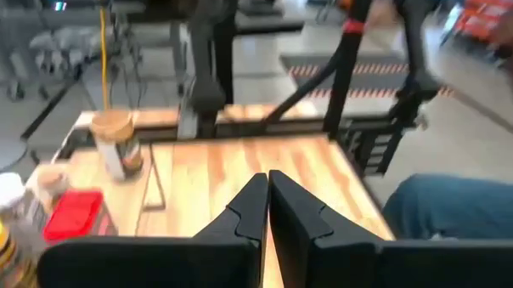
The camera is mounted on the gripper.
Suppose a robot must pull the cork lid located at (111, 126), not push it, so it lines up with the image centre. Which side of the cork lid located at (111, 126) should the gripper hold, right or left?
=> Right.
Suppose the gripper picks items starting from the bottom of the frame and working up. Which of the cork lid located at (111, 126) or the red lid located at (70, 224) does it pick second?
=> The cork lid.
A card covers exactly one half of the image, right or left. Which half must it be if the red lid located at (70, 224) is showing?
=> Right.
